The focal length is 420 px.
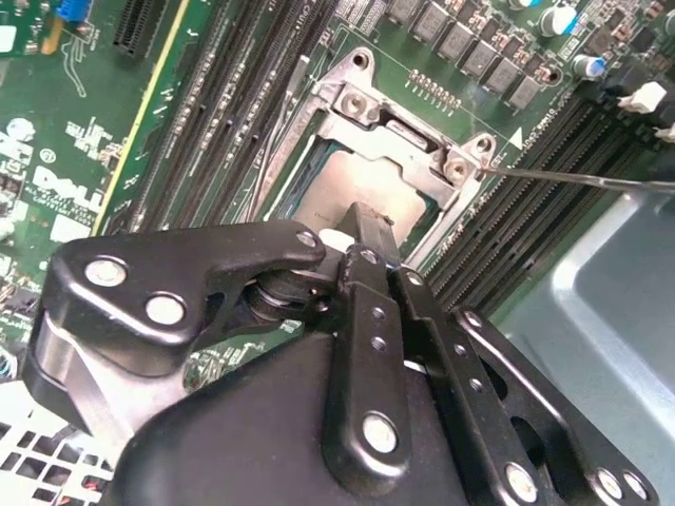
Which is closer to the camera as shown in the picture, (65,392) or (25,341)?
(65,392)

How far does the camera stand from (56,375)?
7.1 cm

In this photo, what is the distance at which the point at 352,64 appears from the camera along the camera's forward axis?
145 mm

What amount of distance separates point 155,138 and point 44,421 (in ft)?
0.634

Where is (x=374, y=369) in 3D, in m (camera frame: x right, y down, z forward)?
(0.007, 0.021, 0.074)

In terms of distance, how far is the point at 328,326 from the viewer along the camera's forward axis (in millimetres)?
100

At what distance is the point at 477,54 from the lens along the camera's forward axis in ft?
0.458

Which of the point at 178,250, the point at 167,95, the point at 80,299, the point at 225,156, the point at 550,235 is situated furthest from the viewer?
the point at 550,235

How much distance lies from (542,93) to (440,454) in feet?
0.449

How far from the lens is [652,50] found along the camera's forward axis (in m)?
0.148

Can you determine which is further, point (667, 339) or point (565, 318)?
point (565, 318)

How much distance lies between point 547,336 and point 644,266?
0.045 metres

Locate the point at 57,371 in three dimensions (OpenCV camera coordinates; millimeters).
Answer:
(-47, 21, 70)

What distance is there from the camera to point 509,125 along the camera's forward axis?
0.519 ft

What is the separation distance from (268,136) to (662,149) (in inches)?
5.95

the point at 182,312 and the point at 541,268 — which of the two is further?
the point at 541,268

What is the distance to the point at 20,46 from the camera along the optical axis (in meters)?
0.118

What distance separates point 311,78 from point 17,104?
0.106 metres

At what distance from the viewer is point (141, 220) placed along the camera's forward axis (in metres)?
0.166

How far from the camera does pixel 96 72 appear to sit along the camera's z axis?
14.4cm

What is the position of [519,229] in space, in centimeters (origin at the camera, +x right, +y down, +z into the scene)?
(7.9, -0.9, 17.8)

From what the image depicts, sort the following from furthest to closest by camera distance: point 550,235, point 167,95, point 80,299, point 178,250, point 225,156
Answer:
point 550,235 → point 225,156 → point 167,95 → point 178,250 → point 80,299

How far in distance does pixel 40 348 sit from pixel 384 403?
0.059 metres
